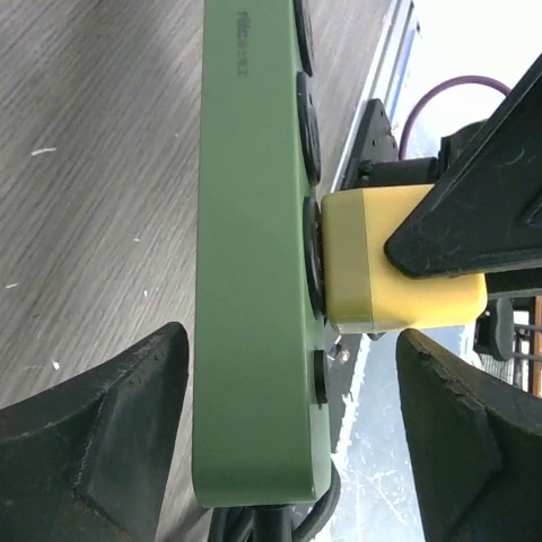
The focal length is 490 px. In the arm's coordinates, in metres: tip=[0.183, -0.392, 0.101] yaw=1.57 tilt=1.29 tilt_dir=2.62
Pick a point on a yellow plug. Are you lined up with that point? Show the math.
Yellow plug: pixel (379, 302)
Spot straight below the gripper: (289, 332)
Error right in the picture ≈ -0.001 m
Error up in the picture ≈ 0.008 m
Picture right, in the arm's axes = (cos(yaw), sin(yaw)) = (cos(1.57), sin(1.57)) = (0.001, 1.000)
Picture up, in the arm's axes = (-sin(yaw), cos(yaw)) = (-1.000, 0.001)
Move = error right · picture right + error up · picture up = -0.001 · (0.001, 1.000) + 0.008 · (-1.000, 0.001) = (-0.008, -0.001) m
Goal = tip + move = (0.183, -0.392) + (-0.008, -0.001) = (0.175, -0.393) m
Length of the move = √((-0.008)² + (-0.001)²) = 0.008 m
Lined up (within 0.02 m)? 0.008 < 0.02, so yes
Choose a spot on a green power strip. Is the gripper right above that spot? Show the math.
Green power strip: pixel (260, 429)
Spot straight below the gripper: (289, 332)
Error right in the picture ≈ -0.035 m
Error up in the picture ≈ -0.022 m
Picture right, in the arm's axes = (cos(yaw), sin(yaw)) = (cos(1.57), sin(1.57)) = (0.001, 1.000)
Picture up, in the arm's axes = (-sin(yaw), cos(yaw)) = (-1.000, 0.001)
Move = error right · picture right + error up · picture up = -0.035 · (0.001, 1.000) + (-0.022) · (-1.000, 0.001) = (0.022, -0.035) m
Goal = tip + move = (0.183, -0.392) + (0.022, -0.035) = (0.205, -0.427) m
Length of the move = √(0.022² + (-0.035)²) = 0.041 m
Lined up (within 0.02 m)? 0.041 ≥ 0.02, so no
